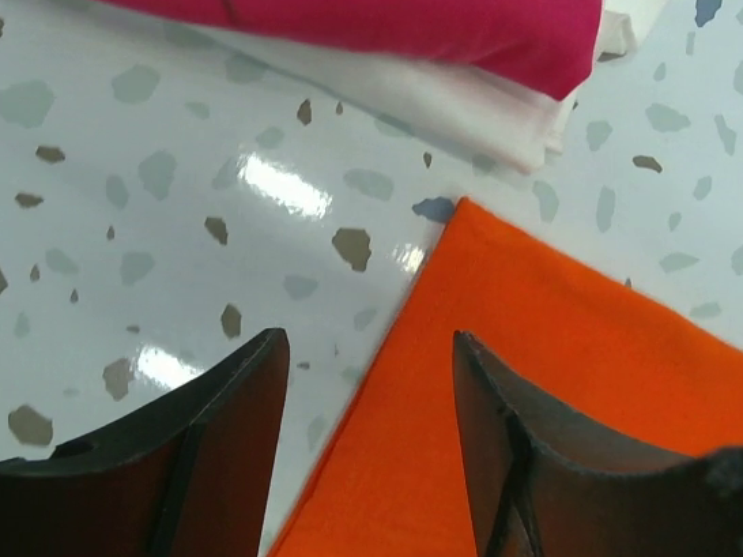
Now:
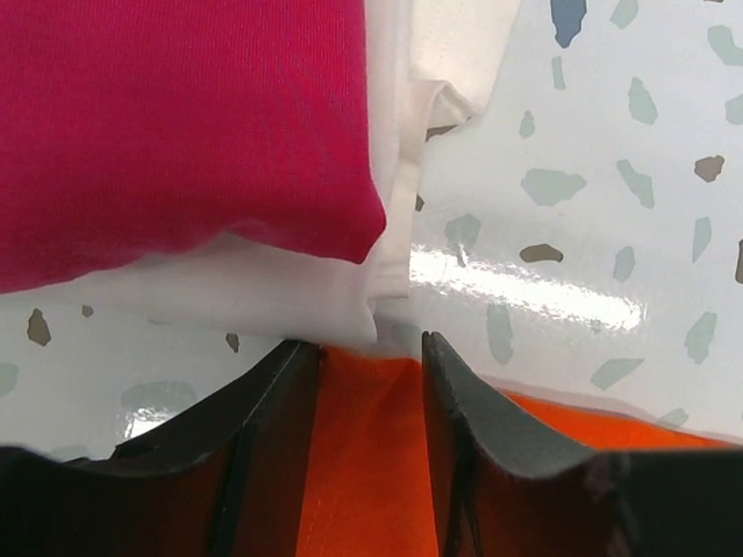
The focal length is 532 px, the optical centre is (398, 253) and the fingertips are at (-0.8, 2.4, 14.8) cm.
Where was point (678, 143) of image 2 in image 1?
out of view
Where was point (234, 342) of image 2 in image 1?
[428, 160]
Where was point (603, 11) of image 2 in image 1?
[732, 9]
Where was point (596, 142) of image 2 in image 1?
[704, 98]
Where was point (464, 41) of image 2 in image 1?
[637, 0]
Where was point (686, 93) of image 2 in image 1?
out of view
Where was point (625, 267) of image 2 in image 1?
[702, 190]
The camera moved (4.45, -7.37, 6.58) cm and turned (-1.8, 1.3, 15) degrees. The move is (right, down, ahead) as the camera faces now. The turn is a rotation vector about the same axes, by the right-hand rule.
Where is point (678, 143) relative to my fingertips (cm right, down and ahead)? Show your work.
In image 1: out of view, so can't triangulate
Depth ≈ 17.3 cm
Right of the camera = (x − centre x) × depth ÷ focal length = (678 − 398) × 17.3 ÷ 532 = 9.1 cm
Down from the camera = (y − centre y) × depth ÷ focal length = (143 − 253) × 17.3 ÷ 532 = -3.6 cm
Offset = (right, down, depth) − fingertips = (9.1, -3.6, 17.3) − (-0.8, 2.4, 14.8) = (9.9, -6.0, 2.5) cm
Between the fingers? no
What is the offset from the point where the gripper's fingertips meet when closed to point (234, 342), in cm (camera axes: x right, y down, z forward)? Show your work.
In image 1: (428, 160)
Lens distortion: small
Corrected for the turn = (428, 160) rotated by (1.8, -1.3, -15) degrees = (389, 140)
Disparity in y = 140 − 342 = -202 px
Pixels from centre = 140 − 253 = -113 px
Depth = (focal length × move down − pixels from centre × move ahead) ÷ disparity = (532 × (-7.37) − (-113) × 6.58) ÷ (-202) = (-3920.84 − (-743.54)) ÷ (-202) = -3177.3 ÷ (-202) = 15.7 cm
Right of the camera = (x − centre x) × depth ÷ focal length = (234 − 398) × 15.7 ÷ 532 = -4.8 cm
Down from the camera = (y − centre y) × depth ÷ focal length = (342 − 253) × 15.7 ÷ 532 = 2.6 cm
Offset = (right, down, depth) − fingertips = (-4.8, 2.6, 15.7) − (-0.8, 2.4, 14.8) = (-4.0, 0.2, 0.9) cm
Between the fingers? maybe
